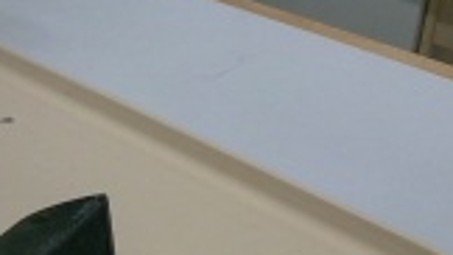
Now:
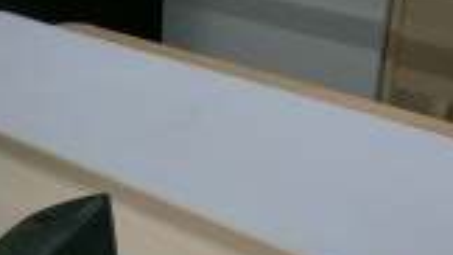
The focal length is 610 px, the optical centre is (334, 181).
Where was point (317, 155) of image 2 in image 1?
[369, 109]
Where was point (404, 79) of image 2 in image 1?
[443, 35]
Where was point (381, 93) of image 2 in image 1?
[420, 49]
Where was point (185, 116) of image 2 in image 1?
[233, 61]
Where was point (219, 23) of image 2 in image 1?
out of view
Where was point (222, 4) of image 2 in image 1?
out of view
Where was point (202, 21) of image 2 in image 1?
out of view
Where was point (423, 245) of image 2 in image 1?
out of view
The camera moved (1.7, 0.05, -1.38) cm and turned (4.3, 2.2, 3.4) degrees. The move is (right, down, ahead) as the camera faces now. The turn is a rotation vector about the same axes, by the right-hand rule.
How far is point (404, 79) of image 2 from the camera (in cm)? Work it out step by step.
In image 1: (443, 35)
Lens distortion: small
Corrected for the turn = (443, 35) rotated by (-4.3, -2.2, -3.4) degrees = (410, 78)
Parallax in x = 410 - 404 = 6 px, too small to triangulate
Depth ~ 156.3 cm
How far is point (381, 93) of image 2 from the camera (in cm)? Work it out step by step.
In image 1: (420, 49)
Lens distortion: small
Corrected for the turn = (420, 49) rotated by (-4.3, -2.2, -3.4) degrees = (389, 93)
Parallax in x = 389 - 381 = 8 px, too small to triangulate
Depth ~ 156.9 cm
